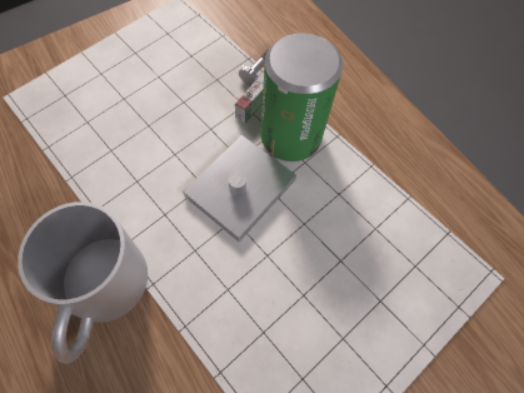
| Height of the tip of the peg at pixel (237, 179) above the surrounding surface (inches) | 0.8 |
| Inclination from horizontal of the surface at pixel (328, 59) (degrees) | 0 |
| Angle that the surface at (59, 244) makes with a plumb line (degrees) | 0 |
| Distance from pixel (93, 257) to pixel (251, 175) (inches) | 6.8 |
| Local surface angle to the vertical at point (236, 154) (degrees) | 90 |
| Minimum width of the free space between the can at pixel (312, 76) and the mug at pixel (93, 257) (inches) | 6.5 |
